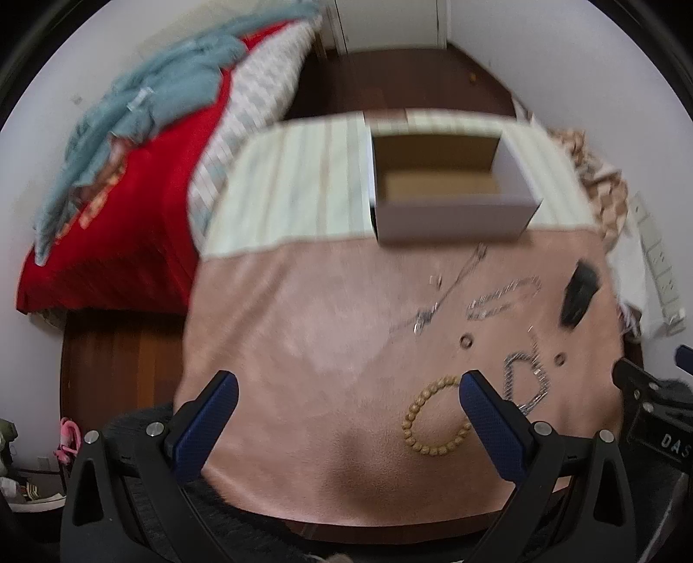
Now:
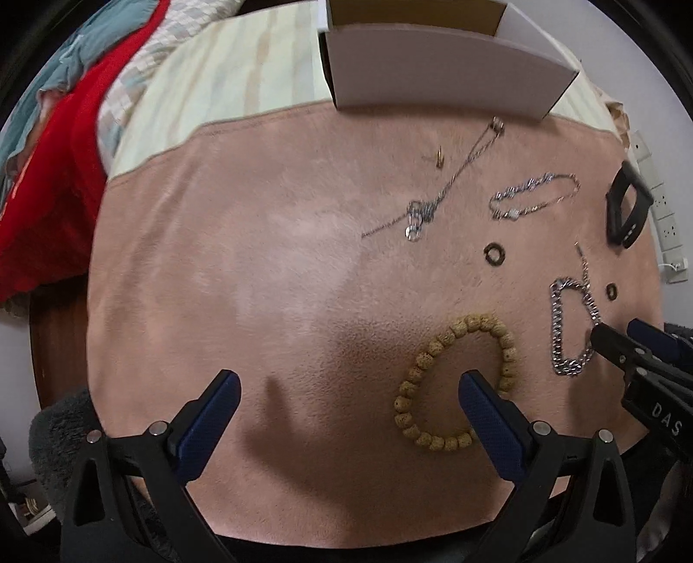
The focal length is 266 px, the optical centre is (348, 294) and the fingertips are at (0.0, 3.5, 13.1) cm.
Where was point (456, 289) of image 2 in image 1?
[440, 362]
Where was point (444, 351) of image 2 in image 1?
[431, 396]
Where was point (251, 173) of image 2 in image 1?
[324, 283]
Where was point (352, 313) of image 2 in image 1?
[381, 372]
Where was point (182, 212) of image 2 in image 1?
[276, 300]
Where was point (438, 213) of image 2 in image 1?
[434, 317]
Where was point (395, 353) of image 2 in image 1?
[403, 395]
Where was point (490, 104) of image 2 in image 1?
[478, 235]
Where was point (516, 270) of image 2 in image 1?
[481, 350]
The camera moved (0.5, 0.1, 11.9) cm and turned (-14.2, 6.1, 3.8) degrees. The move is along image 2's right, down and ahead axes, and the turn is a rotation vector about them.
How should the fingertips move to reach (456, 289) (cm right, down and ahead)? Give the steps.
In image 1: (440, 362)
Lens distortion: too large to triangulate
Depth by eye ≈ 14.0 cm
Right of the camera ≈ 6.0 cm
Down from the camera ≈ -0.2 cm
From the fingertips = (right, down, depth) - fingertips = (6.0, -0.2, 14.0) - (0.0, 3.5, 13.1) = (6.0, -3.7, 0.9) cm
If I closed now, would that point be between the fingertips? no
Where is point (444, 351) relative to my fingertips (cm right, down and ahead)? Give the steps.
In image 1: (431, 396)
Lens distortion: too large to triangulate
Depth by eye ≈ 13.7 cm
Right of the camera ≈ 5.3 cm
Down from the camera ≈ 3.1 cm
From the fingertips = (right, down, depth) - fingertips = (5.3, 3.1, 13.7) - (0.0, 3.5, 13.1) = (5.3, -0.4, 0.6) cm
If I closed now, would that point be between the fingertips? no
